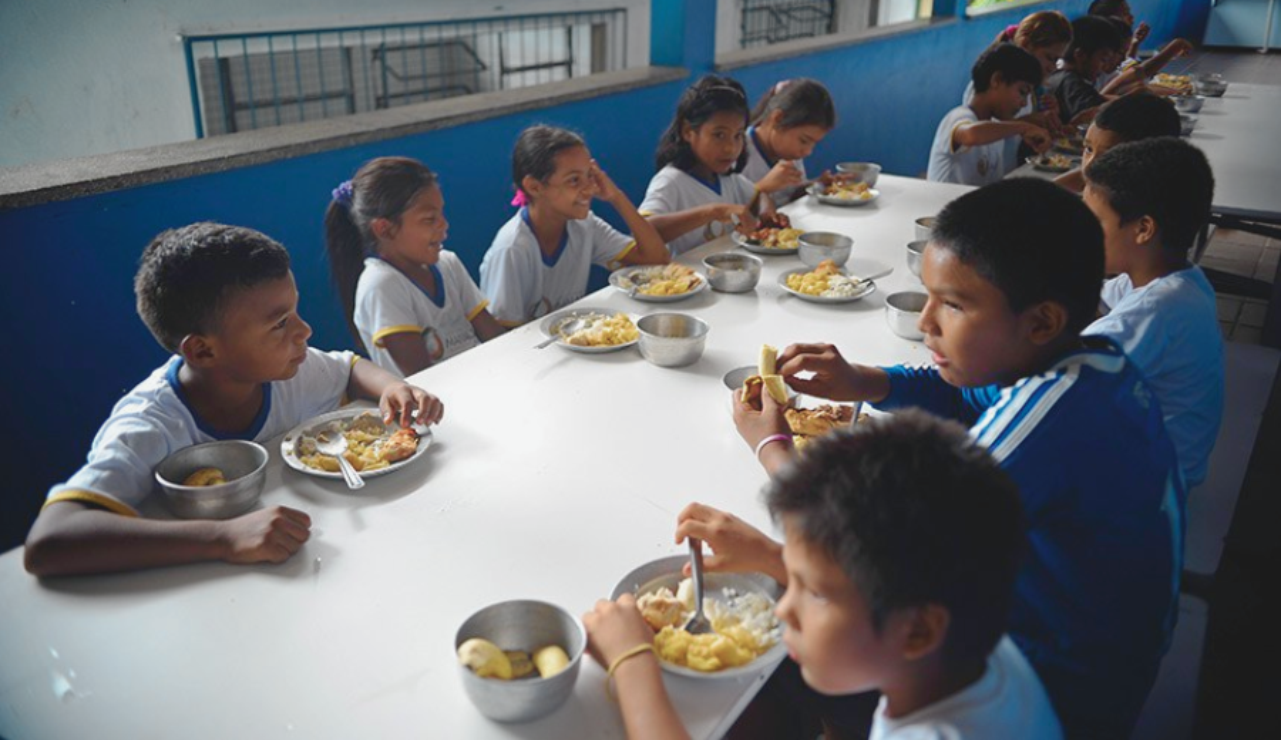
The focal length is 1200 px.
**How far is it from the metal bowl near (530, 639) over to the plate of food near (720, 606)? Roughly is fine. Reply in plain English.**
The metal bowl near (530, 639) and the plate of food near (720, 606) are 0.2m apart.

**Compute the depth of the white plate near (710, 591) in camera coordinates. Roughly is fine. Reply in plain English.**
The depth of the white plate near (710, 591) is 1.3m.

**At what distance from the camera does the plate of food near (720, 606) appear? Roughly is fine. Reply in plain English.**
In camera coordinates, the plate of food near (720, 606) has a depth of 1.3m.

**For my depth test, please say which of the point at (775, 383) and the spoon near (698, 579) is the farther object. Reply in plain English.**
Between the point at (775, 383) and the spoon near (698, 579), the more distant from the lens is the point at (775, 383).

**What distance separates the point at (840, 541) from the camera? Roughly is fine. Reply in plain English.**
The distance between the lens and the point at (840, 541) is 1.0m.

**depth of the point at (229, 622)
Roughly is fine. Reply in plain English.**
Measured from the camera, the point at (229, 622) is 1.3m away.

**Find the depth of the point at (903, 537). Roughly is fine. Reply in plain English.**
From where the picture was taken, the point at (903, 537) is about 1.0m away.

